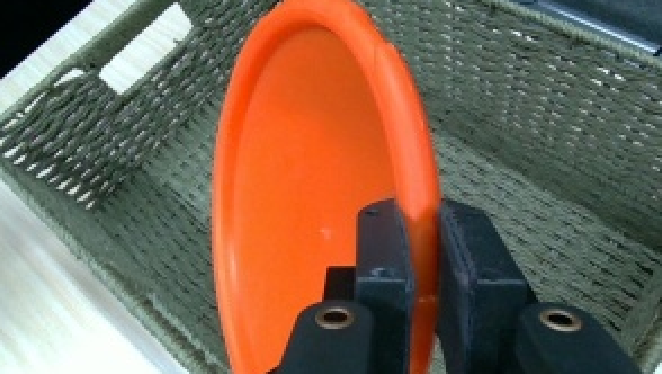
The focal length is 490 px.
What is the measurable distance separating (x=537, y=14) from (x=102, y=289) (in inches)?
14.53

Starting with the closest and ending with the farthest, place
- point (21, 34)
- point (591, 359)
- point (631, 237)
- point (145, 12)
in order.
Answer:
point (591, 359)
point (631, 237)
point (145, 12)
point (21, 34)

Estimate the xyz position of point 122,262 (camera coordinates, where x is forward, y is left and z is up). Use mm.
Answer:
(324, 133, -49)

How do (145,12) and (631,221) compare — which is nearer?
(631,221)

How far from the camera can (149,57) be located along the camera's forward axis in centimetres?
51.2

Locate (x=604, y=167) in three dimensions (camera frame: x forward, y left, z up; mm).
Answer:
(322, -188, 13)

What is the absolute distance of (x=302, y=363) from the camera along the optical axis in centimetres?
6.1

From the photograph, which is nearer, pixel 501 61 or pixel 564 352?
pixel 564 352

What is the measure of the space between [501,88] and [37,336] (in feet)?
1.304

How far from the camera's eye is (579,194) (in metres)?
0.332

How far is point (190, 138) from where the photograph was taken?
0.438 metres

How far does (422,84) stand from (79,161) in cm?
27.4

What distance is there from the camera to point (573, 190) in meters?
0.335

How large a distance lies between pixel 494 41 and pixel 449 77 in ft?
0.210

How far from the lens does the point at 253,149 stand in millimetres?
231

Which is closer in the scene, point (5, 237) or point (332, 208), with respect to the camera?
point (332, 208)

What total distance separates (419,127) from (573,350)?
5.6cm

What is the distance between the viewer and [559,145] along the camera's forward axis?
1.111 ft

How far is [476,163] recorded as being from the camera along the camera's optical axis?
363 millimetres

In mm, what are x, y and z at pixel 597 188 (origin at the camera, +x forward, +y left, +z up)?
(332, -189, -1)

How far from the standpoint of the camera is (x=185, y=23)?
522 millimetres

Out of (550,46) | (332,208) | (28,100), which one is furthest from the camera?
(28,100)

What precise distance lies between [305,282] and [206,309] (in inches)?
7.03
